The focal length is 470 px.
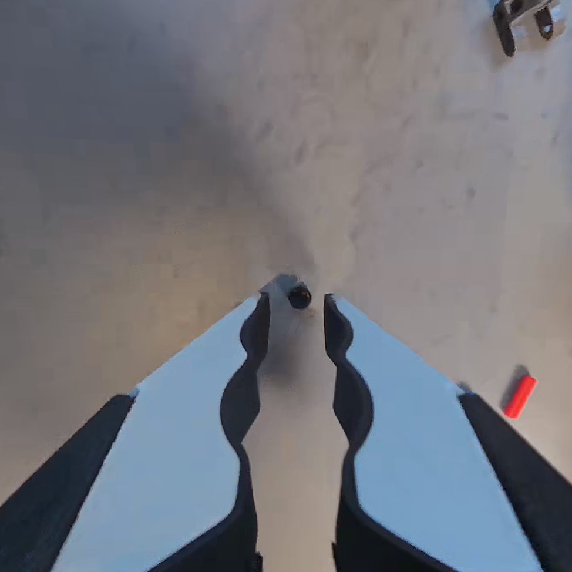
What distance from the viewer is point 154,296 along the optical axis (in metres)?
0.164

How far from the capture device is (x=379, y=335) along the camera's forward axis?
112mm

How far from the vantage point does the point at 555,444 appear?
0.163 metres

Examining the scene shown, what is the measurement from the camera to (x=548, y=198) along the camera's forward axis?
0.521 ft

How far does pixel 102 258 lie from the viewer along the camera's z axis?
16.3cm

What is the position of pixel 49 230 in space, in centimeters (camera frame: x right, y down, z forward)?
(-7.8, -1.6, 16.3)

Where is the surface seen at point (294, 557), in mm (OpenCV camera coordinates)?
(3, 105, 168)

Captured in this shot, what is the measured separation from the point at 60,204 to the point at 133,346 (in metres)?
0.052

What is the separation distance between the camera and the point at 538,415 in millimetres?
163

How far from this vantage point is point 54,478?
0.243 ft

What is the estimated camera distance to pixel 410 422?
0.084 meters

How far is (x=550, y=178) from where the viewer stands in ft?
0.520

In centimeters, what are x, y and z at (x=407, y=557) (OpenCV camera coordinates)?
(1.7, 3.8, 6.1)
